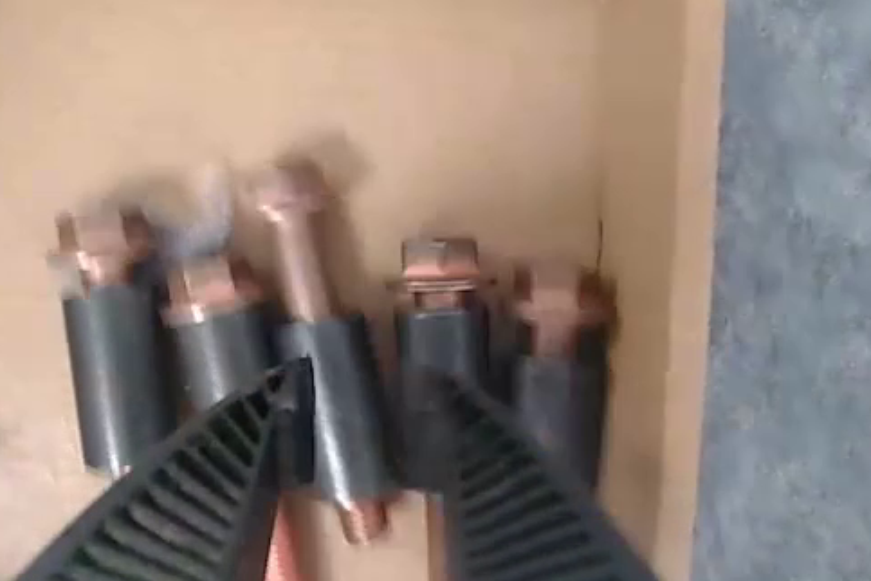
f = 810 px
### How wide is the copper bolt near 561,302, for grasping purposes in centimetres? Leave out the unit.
2.0

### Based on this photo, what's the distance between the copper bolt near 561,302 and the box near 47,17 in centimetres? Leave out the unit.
12.4

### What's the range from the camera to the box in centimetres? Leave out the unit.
17.6

